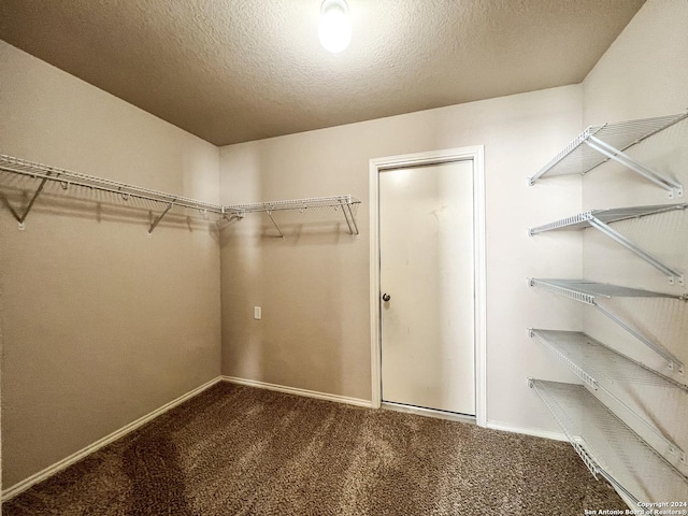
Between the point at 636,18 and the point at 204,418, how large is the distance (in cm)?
350

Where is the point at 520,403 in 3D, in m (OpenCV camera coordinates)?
(1.24, 1.02, 1.92)

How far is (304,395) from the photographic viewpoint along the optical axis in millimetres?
2455

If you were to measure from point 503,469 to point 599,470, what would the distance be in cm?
63

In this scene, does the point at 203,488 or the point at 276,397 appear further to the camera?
the point at 276,397

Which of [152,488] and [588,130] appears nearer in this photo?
[588,130]

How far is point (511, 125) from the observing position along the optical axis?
6.35ft

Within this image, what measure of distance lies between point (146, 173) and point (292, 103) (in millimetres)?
1247

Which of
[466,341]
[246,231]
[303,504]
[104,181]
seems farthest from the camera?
[246,231]

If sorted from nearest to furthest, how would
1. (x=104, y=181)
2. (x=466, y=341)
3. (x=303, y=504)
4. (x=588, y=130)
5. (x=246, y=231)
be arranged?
(x=588, y=130), (x=303, y=504), (x=104, y=181), (x=466, y=341), (x=246, y=231)

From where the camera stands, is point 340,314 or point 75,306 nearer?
point 75,306

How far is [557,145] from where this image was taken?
1845 mm

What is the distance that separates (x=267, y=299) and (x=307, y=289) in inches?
17.2

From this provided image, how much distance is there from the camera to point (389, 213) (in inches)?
89.0

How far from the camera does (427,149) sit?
2123 millimetres

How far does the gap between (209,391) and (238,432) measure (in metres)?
0.78

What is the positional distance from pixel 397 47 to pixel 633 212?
4.58 ft

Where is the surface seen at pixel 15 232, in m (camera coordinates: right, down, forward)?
(-1.76, -0.14, 1.47)

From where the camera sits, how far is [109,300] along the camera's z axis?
6.08 feet

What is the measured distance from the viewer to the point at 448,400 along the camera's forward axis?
2.13 meters

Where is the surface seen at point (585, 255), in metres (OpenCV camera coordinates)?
(1.54, -0.02, 1.75)

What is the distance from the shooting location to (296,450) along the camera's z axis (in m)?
1.76

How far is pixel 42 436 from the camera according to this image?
155 centimetres
